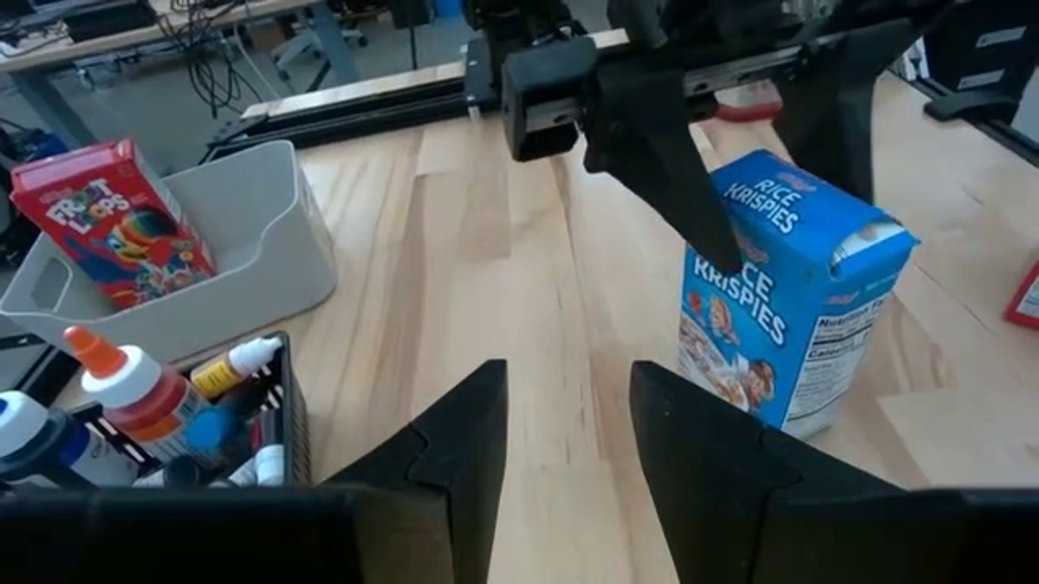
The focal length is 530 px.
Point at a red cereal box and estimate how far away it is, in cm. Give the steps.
Position in the image: (91, 193)
Edge pixels: (70, 255), (162, 183)
Apparent size = √((162 - 70)² + (255 - 183)²) = 117 px
True size ≈ 8.0 cm
Depth = focal length × true size / apparent size = 530 × 8.0 / 117 = 36.2 cm
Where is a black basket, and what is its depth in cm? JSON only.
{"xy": [286, 396], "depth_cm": 26.6}
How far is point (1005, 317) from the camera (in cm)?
28.8
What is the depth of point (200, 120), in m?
3.058
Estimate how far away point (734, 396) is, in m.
0.256
